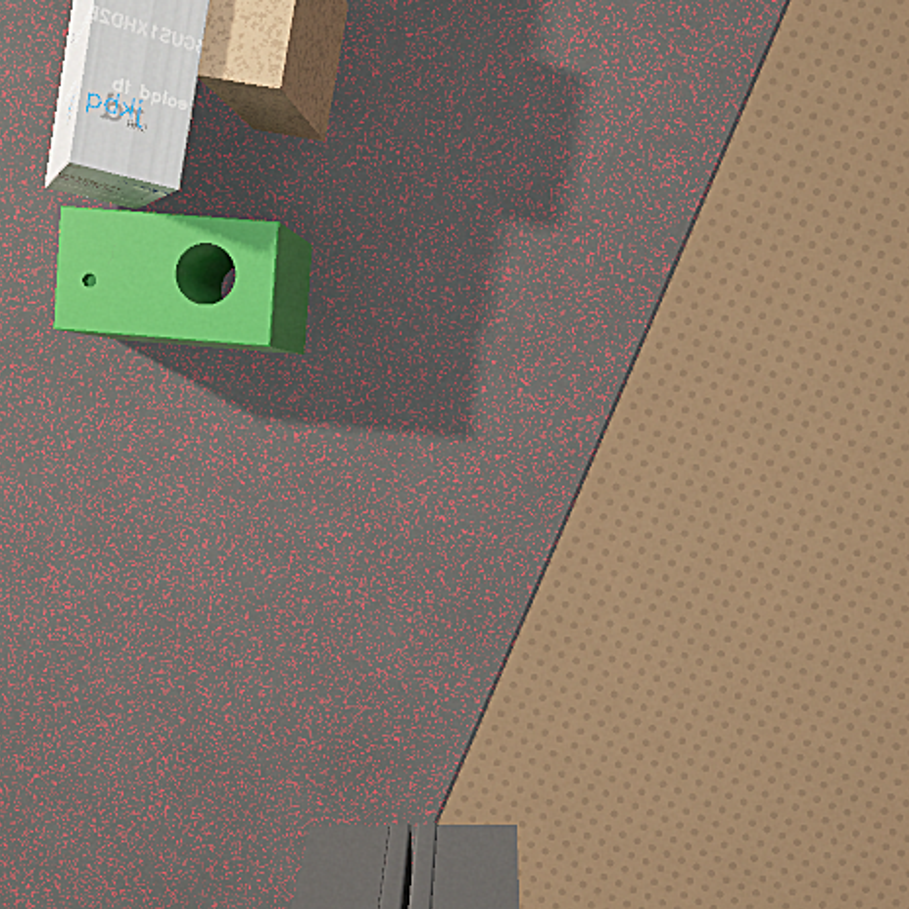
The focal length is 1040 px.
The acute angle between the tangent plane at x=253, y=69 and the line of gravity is 90°.
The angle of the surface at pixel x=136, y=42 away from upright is 58°.
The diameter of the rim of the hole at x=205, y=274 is 2.4 cm.
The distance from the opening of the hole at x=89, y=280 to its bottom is 0.4 cm.
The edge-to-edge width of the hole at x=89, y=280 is 0.6 cm.
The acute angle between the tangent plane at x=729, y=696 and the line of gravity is 90°.
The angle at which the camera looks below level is 84°.
